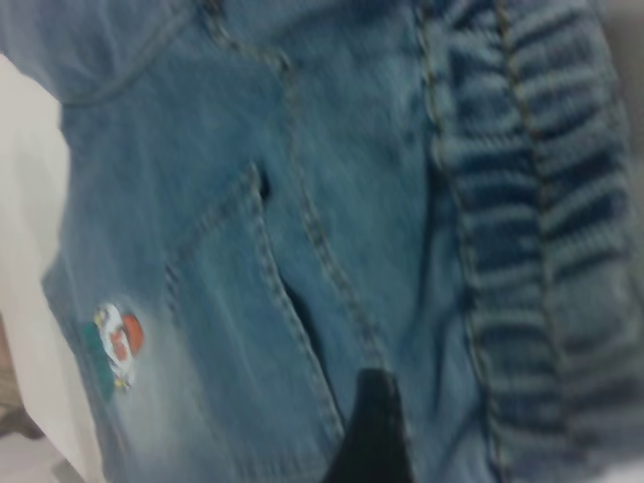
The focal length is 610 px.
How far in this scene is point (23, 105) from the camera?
0.57 metres

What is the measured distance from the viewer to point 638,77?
5.47 inches

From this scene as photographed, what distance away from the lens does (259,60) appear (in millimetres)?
224

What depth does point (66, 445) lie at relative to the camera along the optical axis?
729 millimetres

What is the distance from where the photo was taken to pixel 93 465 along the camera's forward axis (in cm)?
63.2

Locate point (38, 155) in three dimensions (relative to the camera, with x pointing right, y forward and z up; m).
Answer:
(-0.254, 0.564, 0.084)

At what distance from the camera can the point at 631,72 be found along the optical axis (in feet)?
0.46

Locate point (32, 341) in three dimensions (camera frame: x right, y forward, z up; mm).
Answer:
(-357, 776, -119)

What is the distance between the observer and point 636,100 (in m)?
0.14

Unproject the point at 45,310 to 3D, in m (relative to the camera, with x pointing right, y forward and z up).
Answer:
(-0.296, 0.676, -0.070)

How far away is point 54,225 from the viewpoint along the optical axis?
56.8cm

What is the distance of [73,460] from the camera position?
2.334ft
